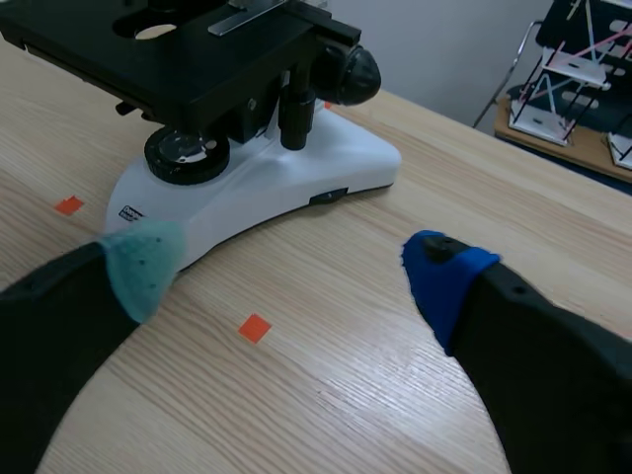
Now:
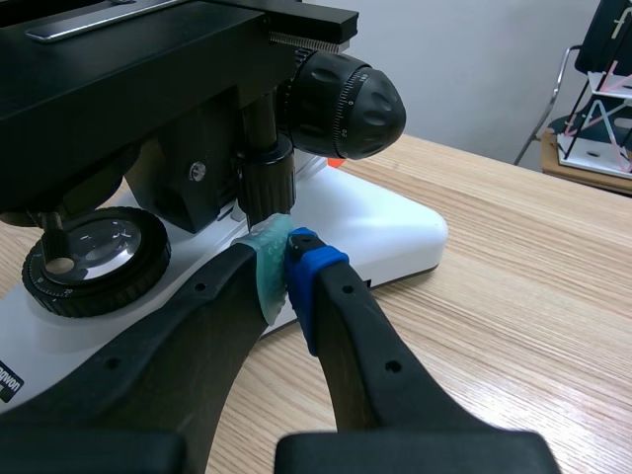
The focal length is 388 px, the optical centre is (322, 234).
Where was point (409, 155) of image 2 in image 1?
[382, 106]
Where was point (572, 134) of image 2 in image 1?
[523, 102]
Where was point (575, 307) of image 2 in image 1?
[476, 218]
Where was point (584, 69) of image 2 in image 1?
[542, 43]
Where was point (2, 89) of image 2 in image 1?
[217, 62]
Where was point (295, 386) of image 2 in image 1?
[297, 247]
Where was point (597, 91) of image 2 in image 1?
[546, 66]
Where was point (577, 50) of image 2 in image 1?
[539, 25]
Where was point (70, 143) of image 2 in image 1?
[239, 87]
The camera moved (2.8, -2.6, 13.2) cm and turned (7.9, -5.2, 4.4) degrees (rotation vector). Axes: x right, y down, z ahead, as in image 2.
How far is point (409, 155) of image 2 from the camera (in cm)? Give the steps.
Match in image 1: (382, 106)
Lens distortion: small
Corrected for the turn = (382, 106) rotated by (-7.9, 5.2, -4.4) degrees = (408, 156)
Shift in x = 408 − 409 = -1 px, too small to triangulate
Depth by eye ≈ 40.2 cm
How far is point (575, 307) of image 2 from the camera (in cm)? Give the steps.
Match in image 1: (476, 218)
Lens distortion: small
Corrected for the turn = (476, 218) rotated by (-7.9, 5.2, -4.4) degrees = (519, 258)
Shift in x = 519 − 575 = -56 px
Pixels from centre = 519 − 322 = 197 px
Depth = (focal length × move right − pixels from centre × move ahead) / shift = (388 × 2.8 − 197 × 13.2) / (-56) = (1086.4 − 2600.4) / (-56) = -1514 / (-56) = 27.0 cm
